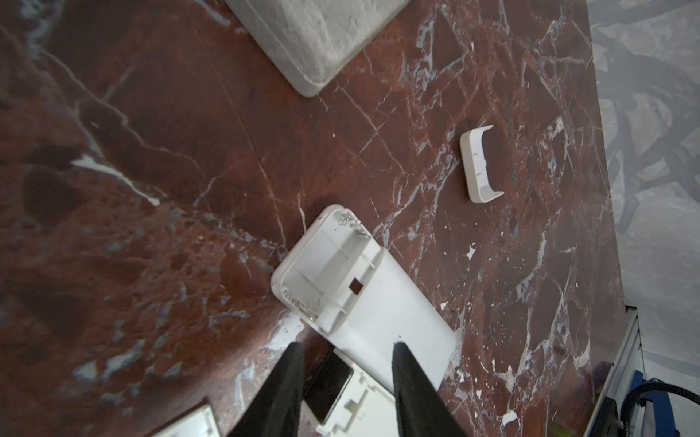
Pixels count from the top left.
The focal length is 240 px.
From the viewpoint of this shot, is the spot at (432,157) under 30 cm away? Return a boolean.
true
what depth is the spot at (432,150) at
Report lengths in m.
0.18 m, roughly.
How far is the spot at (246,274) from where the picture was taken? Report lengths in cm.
Depth: 11 cm.
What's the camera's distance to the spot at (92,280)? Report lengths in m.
The depth is 0.09 m.
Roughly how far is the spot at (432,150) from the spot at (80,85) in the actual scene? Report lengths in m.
0.18 m
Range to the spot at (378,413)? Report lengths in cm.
Its depth is about 12 cm.
